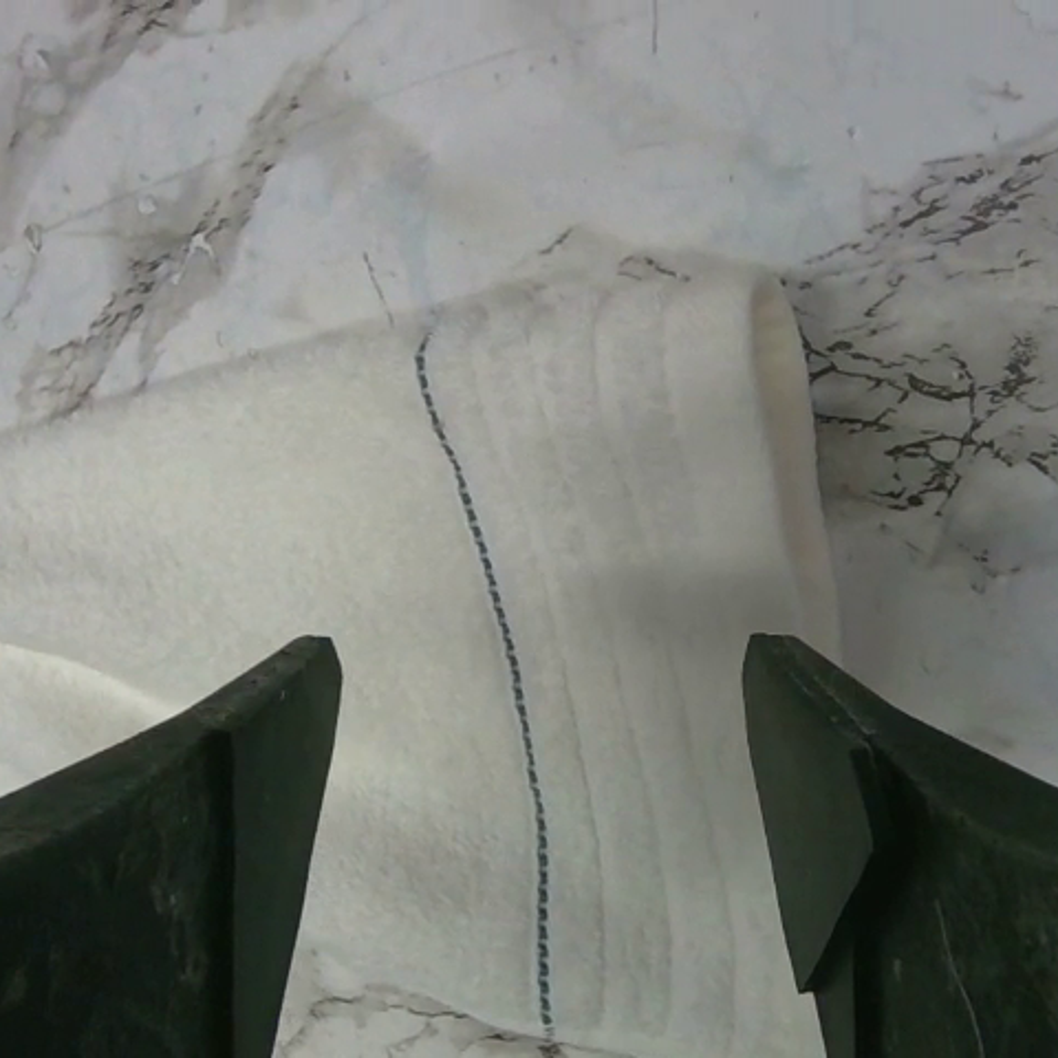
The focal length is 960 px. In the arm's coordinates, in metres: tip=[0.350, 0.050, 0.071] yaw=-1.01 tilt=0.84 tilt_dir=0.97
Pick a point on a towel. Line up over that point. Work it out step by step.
Towel: at (536, 803)
Spot straight below the gripper: (646, 600)
Offset right in the picture: about -0.030 m
Offset up in the picture: about -0.051 m
Picture right, in the arm's axes = (cos(yaw), sin(yaw)) = (cos(-1.01), sin(-1.01)) = (0.532, -0.847)
Picture up, in the arm's axes = (-sin(yaw), cos(yaw)) = (0.847, 0.532)
Move = offset right * picture right + offset up * picture up = -0.030 * (0.532, -0.847) + (-0.051) * (0.847, 0.532) = (-0.059, -0.002) m
Target = tip + move = (0.350, 0.050) + (-0.059, -0.002) = (0.291, 0.048) m
Distance to move = sqrt((-0.059)^2 + (-0.002)^2) = 0.059 m
Lined up already (within 0.02 m)? 0.059 >= 0.02, so no
